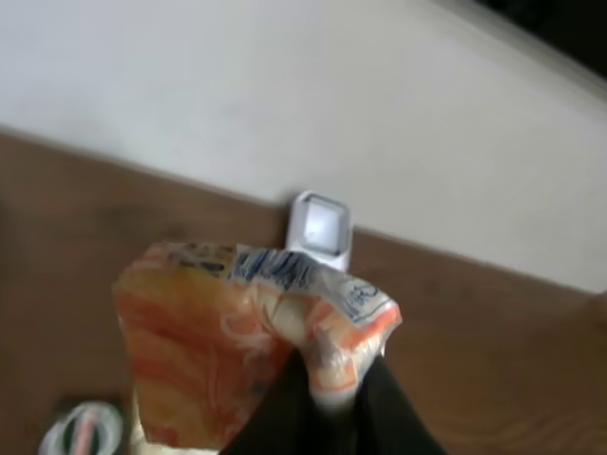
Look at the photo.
Question: At what distance from the camera does the point at 568,411 appear, in cm?
Answer: 68.8 centimeters.

Question: At what distance from the camera does the orange snack packet near 223,331 appear, in cm?
Answer: 9.3 centimeters.

Question: At what distance from the camera does the point at 108,408 appear, in cm?
Answer: 39.5 centimeters.

Question: At what distance from the camera does the point at 46,329 appear, in cm?
Answer: 43.4 centimeters.

Question: At what distance from the camera does the point at 237,80 appear, in cm?
Answer: 50.5 centimeters.

Question: At what distance from the camera does the point at 522,417 appear, in cm?
Answer: 63.5 centimeters.

Question: How far is the point at 195,41 from me, looking through this camera, in cm?
Answer: 46.8 centimeters.

